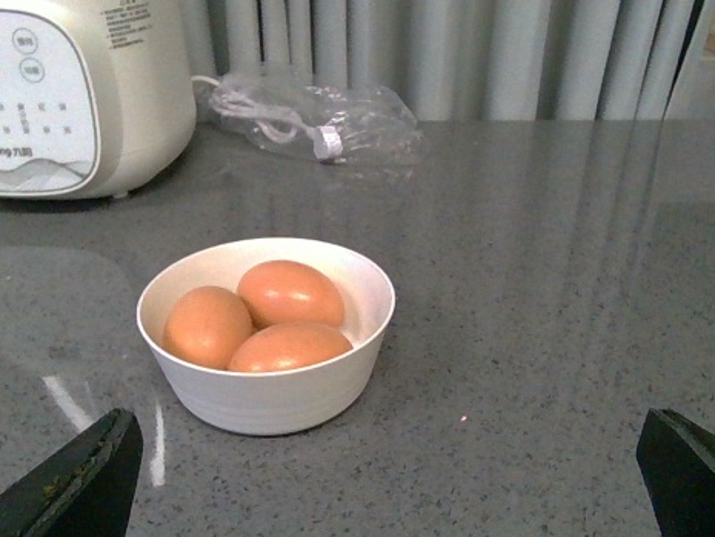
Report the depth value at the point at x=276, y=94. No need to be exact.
65 cm
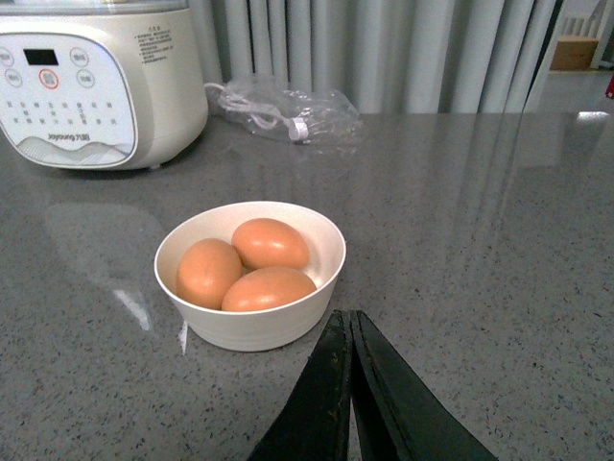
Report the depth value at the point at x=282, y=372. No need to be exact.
22 cm
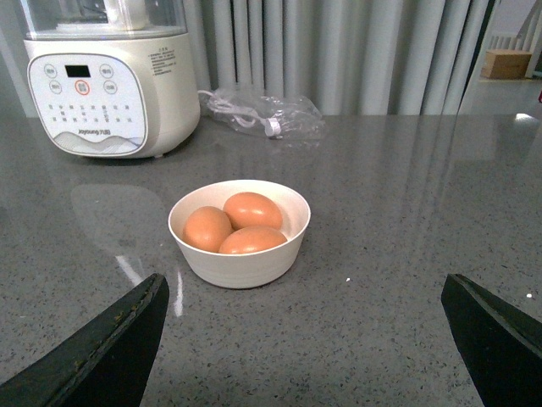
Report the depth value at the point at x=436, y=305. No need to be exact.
25 cm
